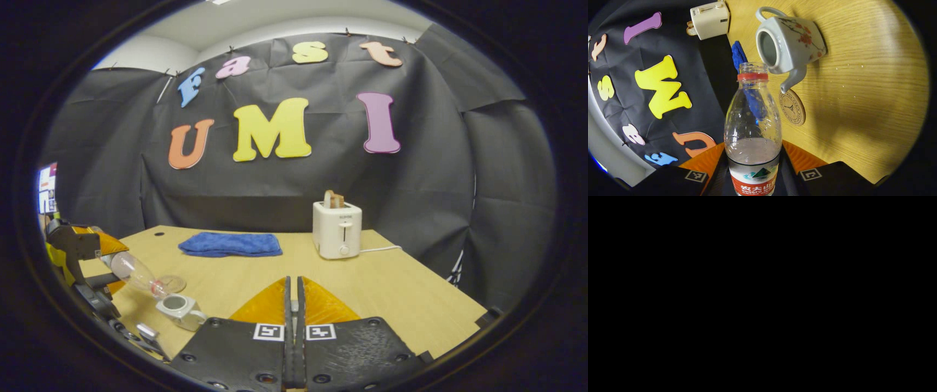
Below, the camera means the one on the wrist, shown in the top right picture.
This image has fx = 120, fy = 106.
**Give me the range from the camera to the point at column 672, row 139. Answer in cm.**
60.8

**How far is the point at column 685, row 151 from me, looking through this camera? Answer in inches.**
25.7

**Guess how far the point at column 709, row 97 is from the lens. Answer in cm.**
59.9

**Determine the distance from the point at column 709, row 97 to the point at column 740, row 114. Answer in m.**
0.568

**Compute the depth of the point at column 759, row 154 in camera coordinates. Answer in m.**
0.094

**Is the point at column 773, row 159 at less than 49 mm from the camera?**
no

